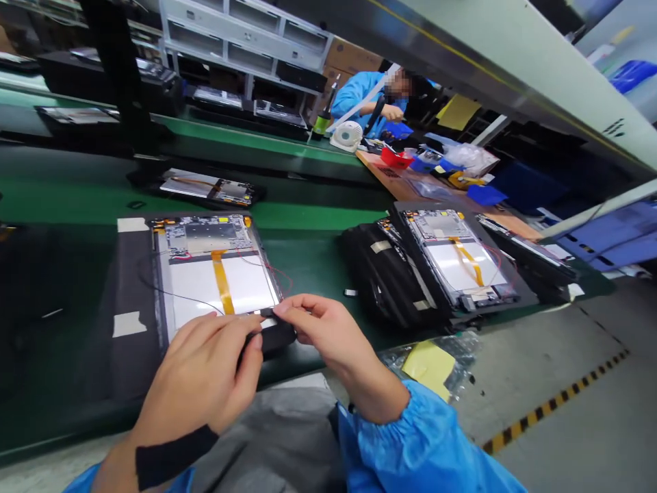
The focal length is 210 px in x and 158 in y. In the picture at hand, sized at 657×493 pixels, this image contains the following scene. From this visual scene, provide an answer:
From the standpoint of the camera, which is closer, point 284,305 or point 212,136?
point 284,305

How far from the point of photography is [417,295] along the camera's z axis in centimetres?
34.2

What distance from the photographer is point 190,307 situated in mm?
981

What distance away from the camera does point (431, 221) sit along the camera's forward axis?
13.84 inches

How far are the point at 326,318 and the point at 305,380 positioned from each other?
0.259 m

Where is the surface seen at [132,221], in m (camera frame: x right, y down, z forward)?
(-0.235, -0.039, 0.245)

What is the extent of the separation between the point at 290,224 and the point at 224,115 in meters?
0.765

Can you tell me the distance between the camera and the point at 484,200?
3.219ft

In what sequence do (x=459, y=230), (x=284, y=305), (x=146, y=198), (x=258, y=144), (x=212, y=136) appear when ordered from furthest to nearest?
1. (x=258, y=144)
2. (x=212, y=136)
3. (x=146, y=198)
4. (x=459, y=230)
5. (x=284, y=305)

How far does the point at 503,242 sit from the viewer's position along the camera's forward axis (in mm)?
419

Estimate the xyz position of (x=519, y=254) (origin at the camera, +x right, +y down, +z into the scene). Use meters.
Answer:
(0.354, 0.020, 0.407)

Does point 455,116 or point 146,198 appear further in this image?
point 455,116

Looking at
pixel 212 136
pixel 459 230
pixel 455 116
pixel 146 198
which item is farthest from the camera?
pixel 455 116

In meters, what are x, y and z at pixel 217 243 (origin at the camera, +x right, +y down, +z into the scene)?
(-0.141, -0.005, 0.265)

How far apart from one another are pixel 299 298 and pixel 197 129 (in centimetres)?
81.9

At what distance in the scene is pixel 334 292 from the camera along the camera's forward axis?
42.8cm

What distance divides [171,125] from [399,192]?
80.6 cm

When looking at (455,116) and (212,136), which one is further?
(455,116)

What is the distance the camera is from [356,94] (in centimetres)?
110.9

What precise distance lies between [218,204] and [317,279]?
12.01 inches

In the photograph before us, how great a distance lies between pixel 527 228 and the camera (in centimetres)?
96.5

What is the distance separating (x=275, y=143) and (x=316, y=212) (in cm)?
52.5

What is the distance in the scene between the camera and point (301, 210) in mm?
558
